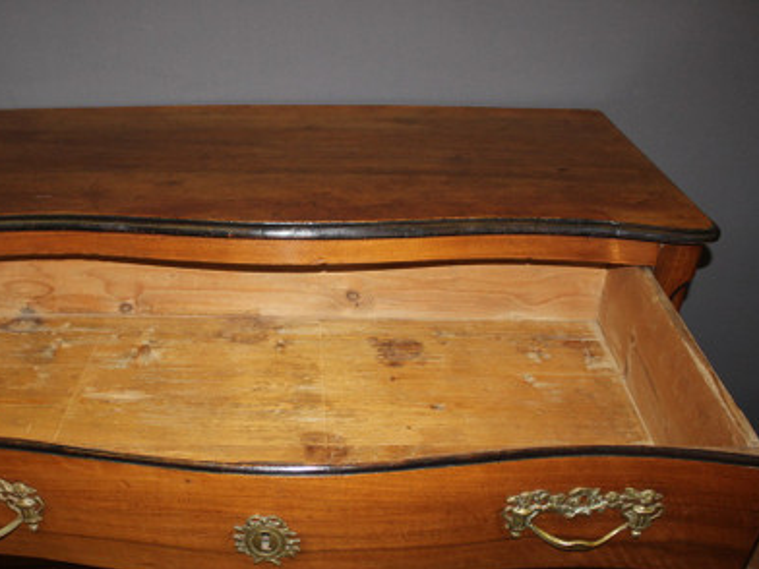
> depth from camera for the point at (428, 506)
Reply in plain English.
It's 81.9 cm away.
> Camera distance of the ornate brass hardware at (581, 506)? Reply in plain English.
It's 82.7 cm away.
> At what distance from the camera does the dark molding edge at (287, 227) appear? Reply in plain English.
Estimated at 90.8 cm.
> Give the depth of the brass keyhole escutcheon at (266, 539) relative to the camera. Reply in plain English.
The depth is 84.6 cm.
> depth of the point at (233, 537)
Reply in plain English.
That's 84.8 cm.
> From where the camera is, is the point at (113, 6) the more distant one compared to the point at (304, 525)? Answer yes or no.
Yes
